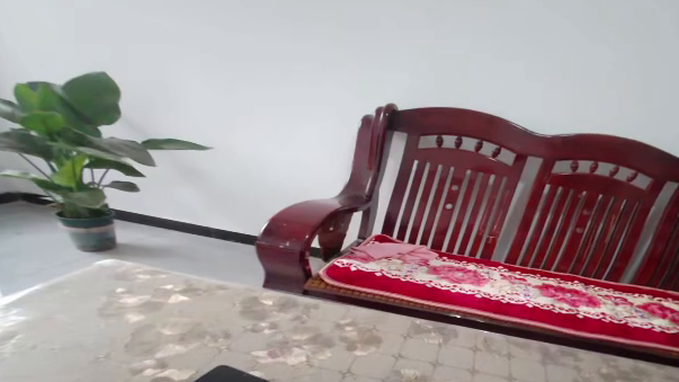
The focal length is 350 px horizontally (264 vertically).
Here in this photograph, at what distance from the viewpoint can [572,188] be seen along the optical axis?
1.16m

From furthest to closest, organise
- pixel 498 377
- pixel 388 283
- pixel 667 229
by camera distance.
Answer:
pixel 667 229
pixel 388 283
pixel 498 377

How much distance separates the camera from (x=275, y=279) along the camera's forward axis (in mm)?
960

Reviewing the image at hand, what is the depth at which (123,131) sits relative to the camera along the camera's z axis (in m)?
1.95

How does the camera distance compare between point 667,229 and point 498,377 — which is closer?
point 498,377

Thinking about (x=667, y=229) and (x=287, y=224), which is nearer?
(x=287, y=224)

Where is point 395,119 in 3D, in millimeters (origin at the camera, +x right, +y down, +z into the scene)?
(209, -325, 1378)

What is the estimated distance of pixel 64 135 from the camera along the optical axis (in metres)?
1.60

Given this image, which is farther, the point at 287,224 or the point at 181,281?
the point at 287,224

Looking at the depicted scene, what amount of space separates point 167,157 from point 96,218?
47.4 centimetres

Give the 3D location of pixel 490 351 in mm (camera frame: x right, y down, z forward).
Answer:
(227, 328, 466)

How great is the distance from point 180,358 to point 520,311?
0.72m

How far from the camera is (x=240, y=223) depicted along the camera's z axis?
6.320ft

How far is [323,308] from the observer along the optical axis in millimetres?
603

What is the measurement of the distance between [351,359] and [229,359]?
156 mm

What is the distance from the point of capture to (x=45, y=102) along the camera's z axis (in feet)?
5.47

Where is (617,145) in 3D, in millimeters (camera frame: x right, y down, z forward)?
(930, -232, 1101)

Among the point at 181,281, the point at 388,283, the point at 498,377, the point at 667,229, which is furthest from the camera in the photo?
the point at 667,229

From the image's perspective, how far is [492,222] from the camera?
1.23 m

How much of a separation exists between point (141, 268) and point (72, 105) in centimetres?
119.9

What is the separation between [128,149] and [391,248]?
3.265 feet

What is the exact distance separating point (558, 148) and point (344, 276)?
3.040ft

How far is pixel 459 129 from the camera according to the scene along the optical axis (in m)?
1.29
